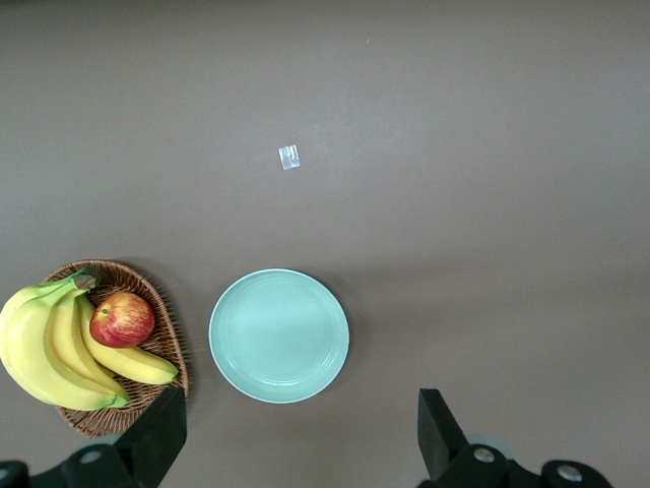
fingertips to the plate at 278,324 along approach axis:
405mm
TCP centering move for the small pale scrap:
left: 43mm, then up: 153mm
the plate at 278,324 left-right offset from the gripper axis:
left: 63mm
